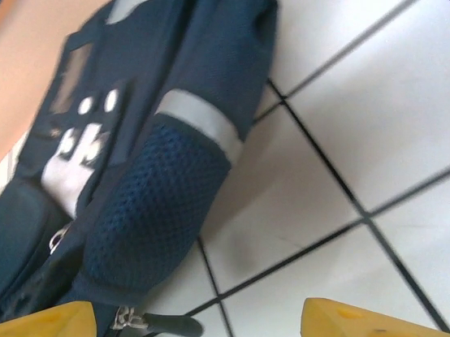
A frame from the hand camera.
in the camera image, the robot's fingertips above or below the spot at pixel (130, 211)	Below
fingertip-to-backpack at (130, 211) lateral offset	Left by 26 mm
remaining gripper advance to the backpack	43 mm
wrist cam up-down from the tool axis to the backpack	Up by 11 mm
